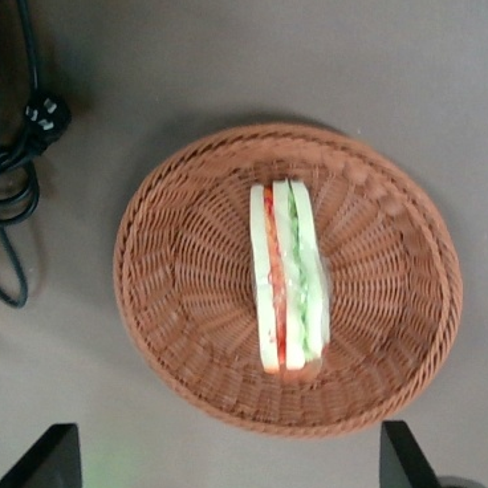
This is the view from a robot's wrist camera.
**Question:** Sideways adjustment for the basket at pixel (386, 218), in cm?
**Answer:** Right: 8.9 cm

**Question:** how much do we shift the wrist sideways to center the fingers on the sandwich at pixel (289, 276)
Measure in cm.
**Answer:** Right: 0.8 cm

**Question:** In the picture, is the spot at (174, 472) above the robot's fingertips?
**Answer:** No

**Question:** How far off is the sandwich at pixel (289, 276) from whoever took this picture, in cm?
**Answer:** 38.2 cm

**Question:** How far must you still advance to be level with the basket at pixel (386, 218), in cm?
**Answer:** 27.8 cm

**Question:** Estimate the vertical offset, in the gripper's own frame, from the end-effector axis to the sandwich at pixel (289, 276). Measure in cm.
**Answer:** Up: 0.3 cm

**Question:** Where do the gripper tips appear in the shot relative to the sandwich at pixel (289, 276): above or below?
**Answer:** Below

